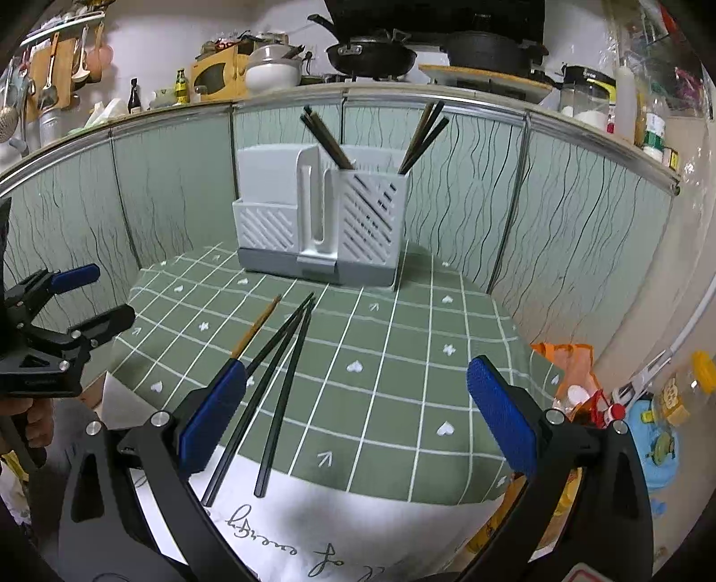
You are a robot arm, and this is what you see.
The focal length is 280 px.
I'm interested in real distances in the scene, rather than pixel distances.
How much distance lies between point column 449, row 160 and point column 302, row 139, point to point?
=> 0.415 m
If I'm looking through this camera, how far away is point column 449, row 160?
=> 0.556 m
Order point column 190, row 306 and point column 515, row 289 by distance to the camera: which is closest?
=> point column 190, row 306
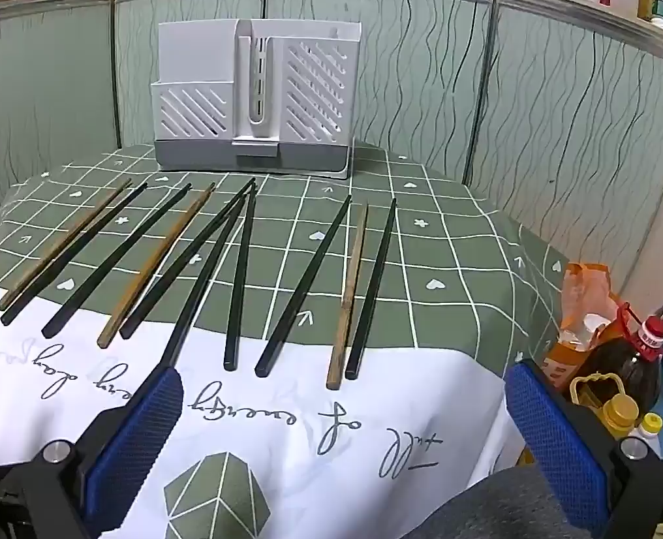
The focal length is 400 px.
How much distance lies between point column 630, row 294 and point column 335, row 34, point to point?
=> 0.805 m
If I'm looking through this camera, how far away is point column 380, row 354?
=> 0.244 m
Order point column 335, row 34 and point column 630, row 294 by distance to the camera: which is closest?
=> point column 335, row 34
